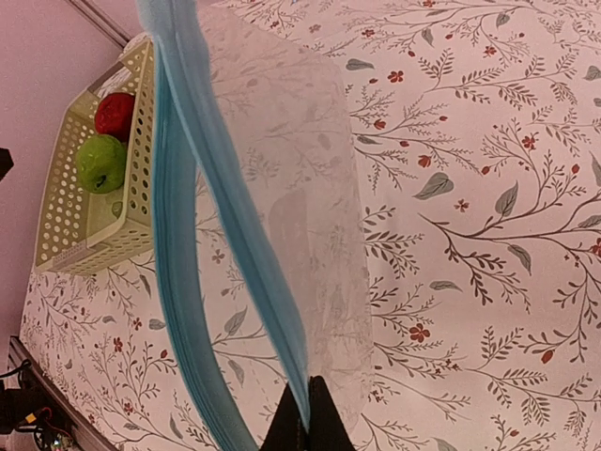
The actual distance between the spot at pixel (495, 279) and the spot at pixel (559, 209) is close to 0.079 m.
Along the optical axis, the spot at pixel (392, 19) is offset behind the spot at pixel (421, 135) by 0.054 m.
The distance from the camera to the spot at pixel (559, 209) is 0.195 m.
